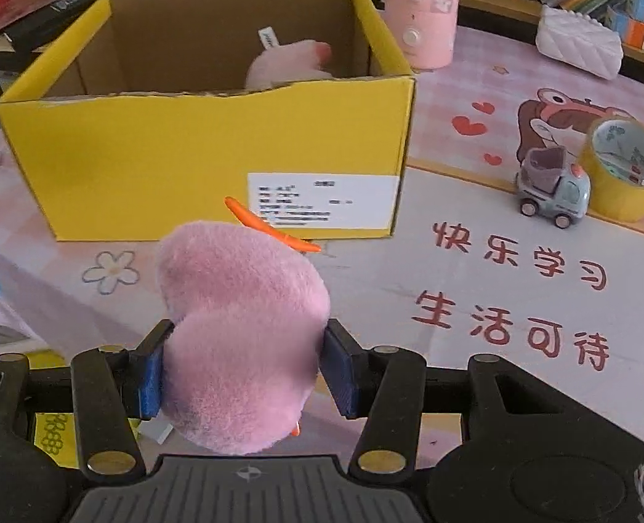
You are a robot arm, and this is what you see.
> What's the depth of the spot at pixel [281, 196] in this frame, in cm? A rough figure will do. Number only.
27
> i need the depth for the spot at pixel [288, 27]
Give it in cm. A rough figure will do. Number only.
38
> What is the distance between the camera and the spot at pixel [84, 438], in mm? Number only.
60
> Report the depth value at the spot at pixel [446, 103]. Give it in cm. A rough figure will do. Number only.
42
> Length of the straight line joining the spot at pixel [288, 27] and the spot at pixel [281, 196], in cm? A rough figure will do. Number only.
20
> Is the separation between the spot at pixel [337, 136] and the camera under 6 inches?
No
